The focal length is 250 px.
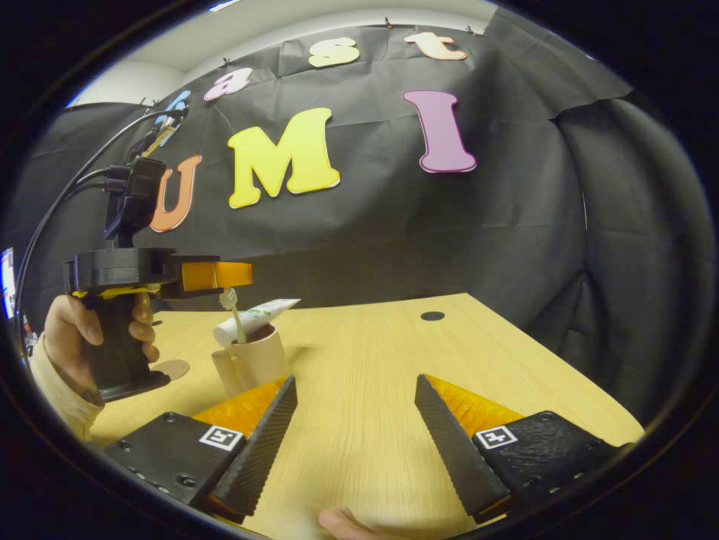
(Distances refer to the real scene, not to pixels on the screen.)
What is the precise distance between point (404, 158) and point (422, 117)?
0.16m

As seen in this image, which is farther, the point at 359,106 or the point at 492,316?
the point at 359,106

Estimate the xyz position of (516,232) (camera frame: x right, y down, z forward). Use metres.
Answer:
(0.416, -0.115, 0.534)

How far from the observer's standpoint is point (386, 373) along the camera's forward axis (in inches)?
12.25

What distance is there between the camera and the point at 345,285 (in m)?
0.65

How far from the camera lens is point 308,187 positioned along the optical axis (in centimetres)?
60.6

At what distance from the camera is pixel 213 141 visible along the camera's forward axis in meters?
0.62

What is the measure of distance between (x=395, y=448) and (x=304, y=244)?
0.57 meters

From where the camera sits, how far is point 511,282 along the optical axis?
564 millimetres

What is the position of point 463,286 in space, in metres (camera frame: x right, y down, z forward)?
(0.284, 0.049, 0.614)

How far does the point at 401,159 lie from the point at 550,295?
60.0 centimetres

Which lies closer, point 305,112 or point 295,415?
point 295,415

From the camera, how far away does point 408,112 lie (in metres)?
0.52

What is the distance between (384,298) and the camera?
652mm

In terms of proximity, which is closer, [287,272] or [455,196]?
[455,196]

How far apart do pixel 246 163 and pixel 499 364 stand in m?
0.83

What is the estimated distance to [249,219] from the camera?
638 millimetres
